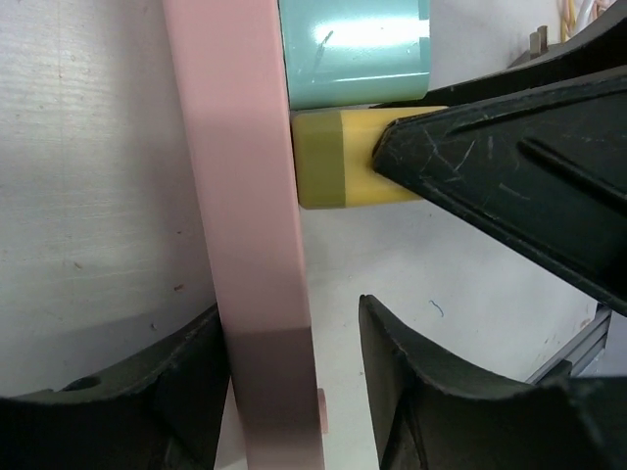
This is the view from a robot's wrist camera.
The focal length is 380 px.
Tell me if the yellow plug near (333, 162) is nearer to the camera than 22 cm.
yes
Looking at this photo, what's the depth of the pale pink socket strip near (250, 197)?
10.4 cm
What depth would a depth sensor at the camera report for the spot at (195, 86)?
9.5 cm
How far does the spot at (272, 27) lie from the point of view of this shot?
9.4 cm
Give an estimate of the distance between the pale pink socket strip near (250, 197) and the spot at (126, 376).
5.2 cm
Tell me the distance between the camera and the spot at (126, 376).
7.7 cm
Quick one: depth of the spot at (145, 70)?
11.7 cm
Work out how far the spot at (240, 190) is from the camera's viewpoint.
10.3 cm
